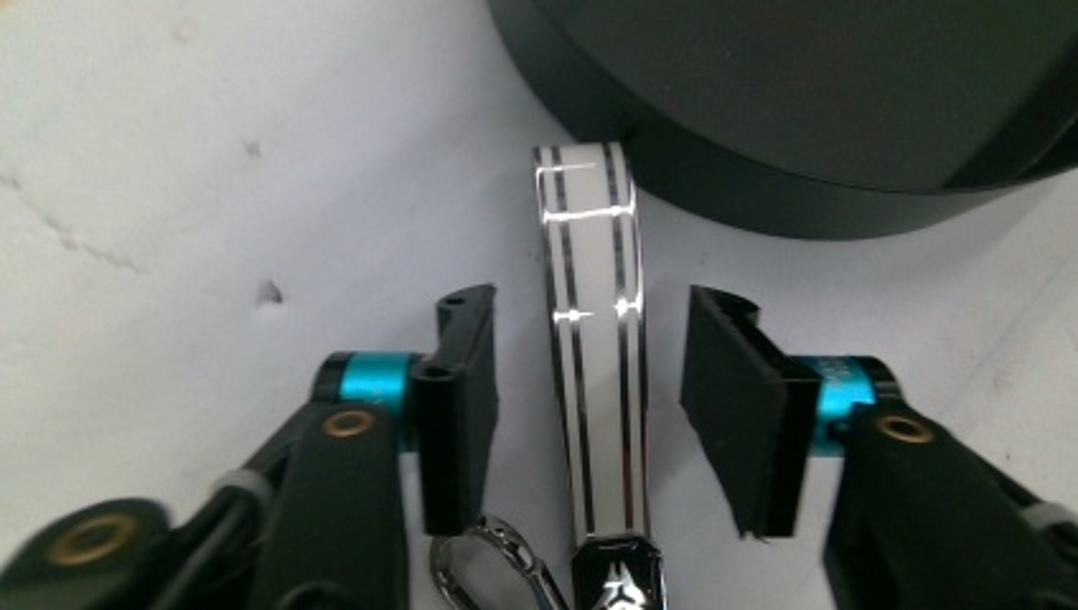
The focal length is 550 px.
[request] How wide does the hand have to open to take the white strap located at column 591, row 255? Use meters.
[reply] Roughly 0.015 m.
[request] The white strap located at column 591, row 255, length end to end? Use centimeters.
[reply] around 6.9 cm
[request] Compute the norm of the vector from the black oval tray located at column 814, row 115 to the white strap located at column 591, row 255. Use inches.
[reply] I'd say 2.6 in.
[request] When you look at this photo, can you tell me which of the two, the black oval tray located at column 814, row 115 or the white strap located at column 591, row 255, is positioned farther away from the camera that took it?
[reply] Probably the black oval tray.
